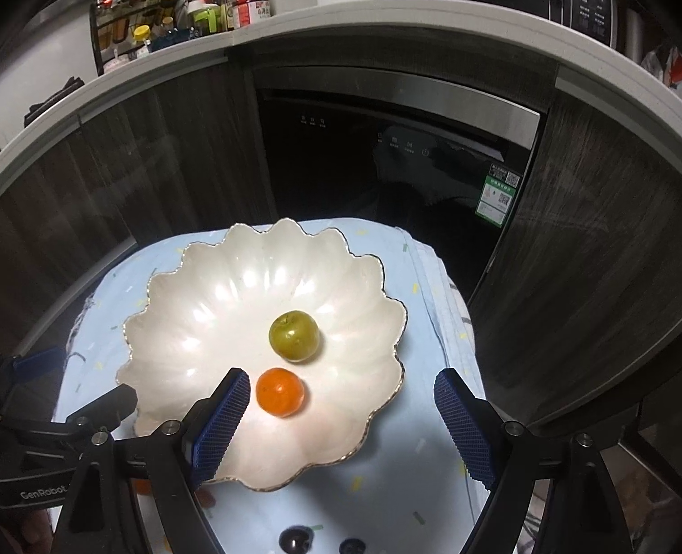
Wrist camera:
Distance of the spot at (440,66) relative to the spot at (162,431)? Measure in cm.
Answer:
~41.5 centimetres
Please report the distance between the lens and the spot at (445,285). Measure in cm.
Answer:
~32.6 centimetres
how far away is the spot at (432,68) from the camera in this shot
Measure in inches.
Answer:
~10.5 inches
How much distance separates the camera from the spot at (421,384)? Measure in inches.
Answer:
~9.7 inches
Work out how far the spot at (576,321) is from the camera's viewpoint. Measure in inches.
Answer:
~12.0 inches
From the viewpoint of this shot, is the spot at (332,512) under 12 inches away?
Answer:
yes
